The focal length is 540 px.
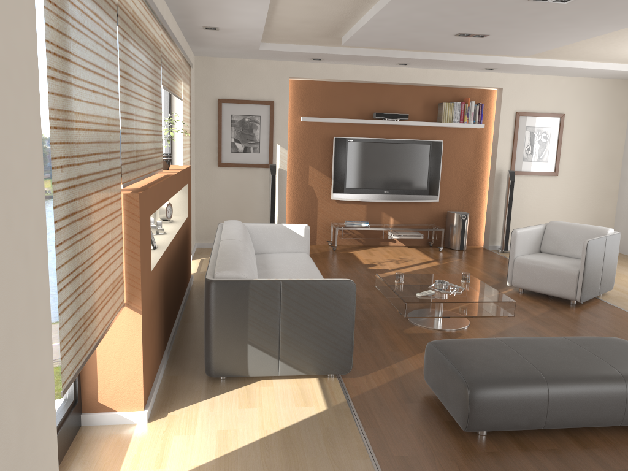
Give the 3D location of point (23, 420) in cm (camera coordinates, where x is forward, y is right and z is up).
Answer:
(150, -80, -51)

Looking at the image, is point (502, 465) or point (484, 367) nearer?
point (502, 465)

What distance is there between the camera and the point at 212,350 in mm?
3262

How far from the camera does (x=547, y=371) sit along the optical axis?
283 centimetres

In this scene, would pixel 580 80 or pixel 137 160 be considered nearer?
pixel 137 160

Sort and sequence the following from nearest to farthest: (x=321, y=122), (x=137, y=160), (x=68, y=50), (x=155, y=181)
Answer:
(x=68, y=50) → (x=137, y=160) → (x=155, y=181) → (x=321, y=122)

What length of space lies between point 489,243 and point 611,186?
203cm

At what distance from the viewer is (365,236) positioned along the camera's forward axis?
770cm

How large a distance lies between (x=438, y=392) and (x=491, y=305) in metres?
1.68

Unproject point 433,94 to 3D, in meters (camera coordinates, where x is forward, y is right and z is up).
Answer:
(7.75, 1.70, 2.01)

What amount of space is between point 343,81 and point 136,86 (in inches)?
192

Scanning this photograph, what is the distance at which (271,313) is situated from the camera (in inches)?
129

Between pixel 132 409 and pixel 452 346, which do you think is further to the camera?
pixel 452 346

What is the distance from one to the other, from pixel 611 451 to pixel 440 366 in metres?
0.91

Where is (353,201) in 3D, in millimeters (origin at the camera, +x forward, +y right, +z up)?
(7870, 572, 493)

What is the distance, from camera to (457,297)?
4306mm

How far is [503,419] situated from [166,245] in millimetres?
2399

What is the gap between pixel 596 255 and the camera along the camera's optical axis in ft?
17.2

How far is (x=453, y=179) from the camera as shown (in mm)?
8012

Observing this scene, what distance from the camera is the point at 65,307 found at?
5.88 ft

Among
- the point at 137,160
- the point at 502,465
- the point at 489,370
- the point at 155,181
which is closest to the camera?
the point at 502,465

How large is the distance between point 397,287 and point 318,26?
2693mm

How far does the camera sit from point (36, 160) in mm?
1575
